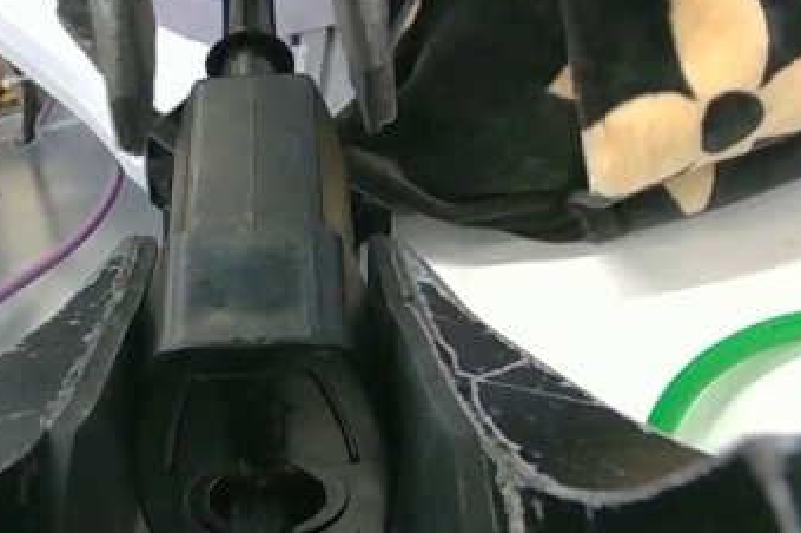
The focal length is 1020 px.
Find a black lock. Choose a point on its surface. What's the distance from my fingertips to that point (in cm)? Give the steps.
Where the fingertips would meet: pixel (269, 255), depth ≈ 15.0 cm
Black lock: pixel (253, 279), depth ≈ 10.7 cm
Ahead = object depth - fingertip depth = 10.7 - 15.0 = -4.3 cm
Right of the fingertips ≈ -0.1 cm
Down from the fingertips ≈ -0.2 cm
Distance = √(ahead² + right² + down²) = √((-4.3)² + (-0.1)² + (-0.2)²) = 4.3 cm
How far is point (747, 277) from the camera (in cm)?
48.0
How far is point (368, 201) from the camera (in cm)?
56.9
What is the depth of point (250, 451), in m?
0.10
